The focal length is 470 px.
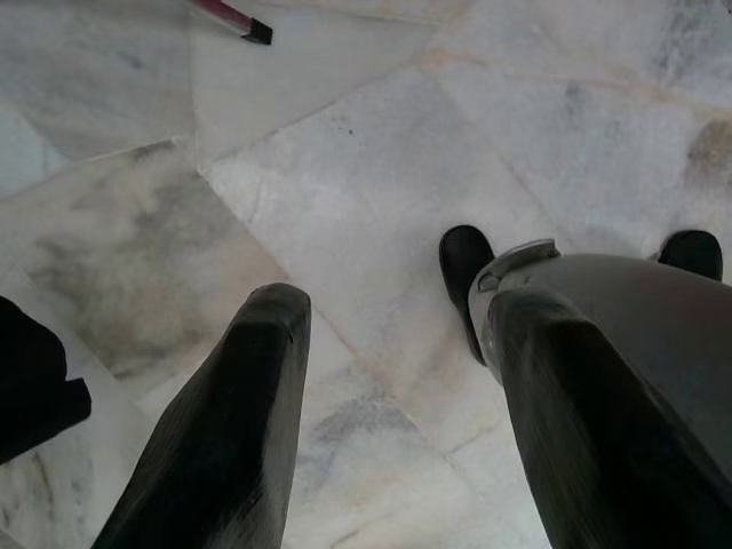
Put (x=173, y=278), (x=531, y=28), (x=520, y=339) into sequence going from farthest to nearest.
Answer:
(x=173, y=278) → (x=531, y=28) → (x=520, y=339)

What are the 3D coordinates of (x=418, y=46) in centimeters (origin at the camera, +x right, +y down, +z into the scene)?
(6.0, -29.6, 60.1)

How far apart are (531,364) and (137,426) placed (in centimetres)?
75.6

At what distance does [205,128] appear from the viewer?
2.086ft

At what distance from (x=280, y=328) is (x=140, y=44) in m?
0.709

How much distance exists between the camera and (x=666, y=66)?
1.913ft

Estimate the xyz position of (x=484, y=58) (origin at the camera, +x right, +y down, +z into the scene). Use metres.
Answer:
(0.145, -0.278, 0.597)

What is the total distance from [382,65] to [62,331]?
0.604 metres

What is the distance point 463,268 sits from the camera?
0.610 metres

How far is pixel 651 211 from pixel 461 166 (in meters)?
0.251

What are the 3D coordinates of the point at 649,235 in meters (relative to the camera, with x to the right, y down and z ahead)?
(0.361, -0.052, 0.604)

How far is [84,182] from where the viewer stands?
2.178 feet

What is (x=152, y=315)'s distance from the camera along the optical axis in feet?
2.219

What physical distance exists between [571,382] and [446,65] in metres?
0.611

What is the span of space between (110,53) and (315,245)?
387mm

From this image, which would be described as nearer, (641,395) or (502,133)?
(641,395)

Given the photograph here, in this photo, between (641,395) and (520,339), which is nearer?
(641,395)

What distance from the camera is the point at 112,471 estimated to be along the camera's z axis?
2.332ft

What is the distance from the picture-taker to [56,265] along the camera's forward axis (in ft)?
2.246

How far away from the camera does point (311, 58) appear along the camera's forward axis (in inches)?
24.11

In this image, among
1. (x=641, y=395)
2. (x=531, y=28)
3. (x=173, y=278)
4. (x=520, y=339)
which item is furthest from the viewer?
(x=173, y=278)

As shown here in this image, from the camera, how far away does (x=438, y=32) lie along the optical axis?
598mm

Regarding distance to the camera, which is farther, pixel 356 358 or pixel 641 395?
pixel 356 358
